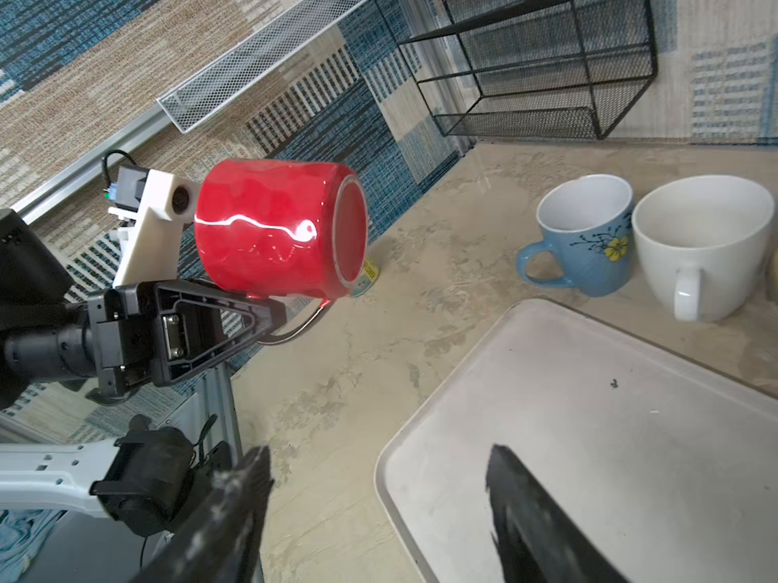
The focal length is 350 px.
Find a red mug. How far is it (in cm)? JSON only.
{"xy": [265, 229], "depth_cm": 20.5}
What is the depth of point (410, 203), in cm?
84.0
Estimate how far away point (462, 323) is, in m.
0.46
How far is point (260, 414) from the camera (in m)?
0.56
